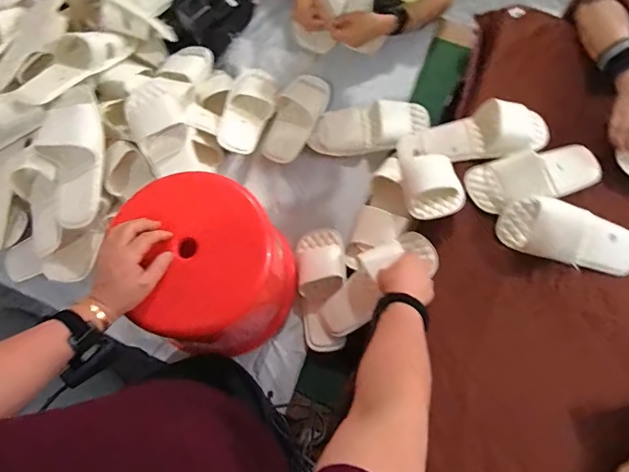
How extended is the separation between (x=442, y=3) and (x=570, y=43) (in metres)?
0.30

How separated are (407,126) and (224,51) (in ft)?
1.48

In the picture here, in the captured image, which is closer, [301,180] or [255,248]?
[255,248]

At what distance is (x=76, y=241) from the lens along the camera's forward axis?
77.1 cm

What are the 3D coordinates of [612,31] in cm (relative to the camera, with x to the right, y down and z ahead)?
(55.6, -38.2, 78.3)

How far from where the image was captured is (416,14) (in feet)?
3.17

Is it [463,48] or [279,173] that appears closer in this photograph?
[279,173]

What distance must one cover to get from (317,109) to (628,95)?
1.842 feet

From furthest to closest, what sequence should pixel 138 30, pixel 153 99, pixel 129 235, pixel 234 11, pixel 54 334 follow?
pixel 234 11 → pixel 138 30 → pixel 153 99 → pixel 129 235 → pixel 54 334

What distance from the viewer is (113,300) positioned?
1.715 feet

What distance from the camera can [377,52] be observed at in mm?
955

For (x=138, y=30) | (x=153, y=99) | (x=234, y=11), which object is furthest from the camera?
(x=234, y=11)

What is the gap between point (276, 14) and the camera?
99.0cm

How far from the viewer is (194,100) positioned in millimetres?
877

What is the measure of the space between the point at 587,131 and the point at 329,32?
566mm

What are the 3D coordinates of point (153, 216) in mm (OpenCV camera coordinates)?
(-238, -29, 596)

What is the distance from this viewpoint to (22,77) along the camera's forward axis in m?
0.82

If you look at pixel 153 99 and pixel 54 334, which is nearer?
pixel 54 334

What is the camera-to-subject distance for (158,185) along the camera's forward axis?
0.60 meters

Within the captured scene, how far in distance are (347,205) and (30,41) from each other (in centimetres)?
73.9

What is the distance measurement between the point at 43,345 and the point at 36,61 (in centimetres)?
67.4

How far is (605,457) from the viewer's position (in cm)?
64.3

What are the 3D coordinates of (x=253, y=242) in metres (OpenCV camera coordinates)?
(-0.088, 0.010, 0.587)
